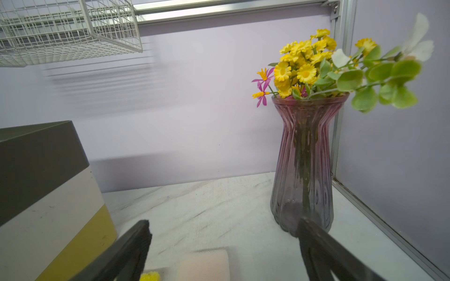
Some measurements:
the flower vase @ (x=302, y=197) from gripper fingertips (millimetres) = 204
